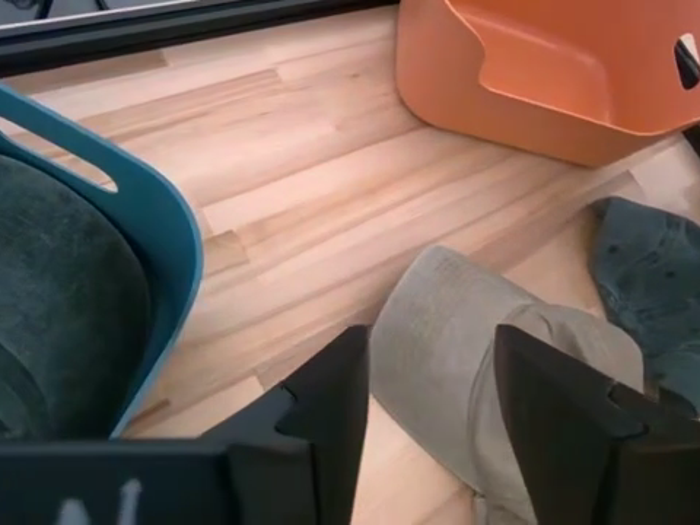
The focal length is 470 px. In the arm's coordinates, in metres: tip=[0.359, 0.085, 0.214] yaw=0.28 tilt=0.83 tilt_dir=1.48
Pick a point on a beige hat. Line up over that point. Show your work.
Beige hat: pixel (451, 301)
Where the gripper would land: (281, 426)
Gap right in the picture: about 0.094 m
Gap up in the picture: about 0.076 m
Picture right, in the arm's axes = (cos(yaw), sin(yaw)) = (cos(0.28), sin(0.28)) = (0.961, 0.276)
Picture up, in the arm's axes = (-sin(yaw), cos(yaw)) = (-0.276, 0.961)
Move = gap right * picture right + gap up * picture up = 0.094 * (0.961, 0.276) + 0.076 * (-0.276, 0.961) = (0.069, 0.099) m
Target = tip + move = (0.359, 0.085) + (0.069, 0.099) = (0.428, 0.184) m
Distance to move = sqrt(0.069^2 + 0.099^2) = 0.121 m
Lined up before moving (within 0.02 m)? 0.121 >= 0.02, so no
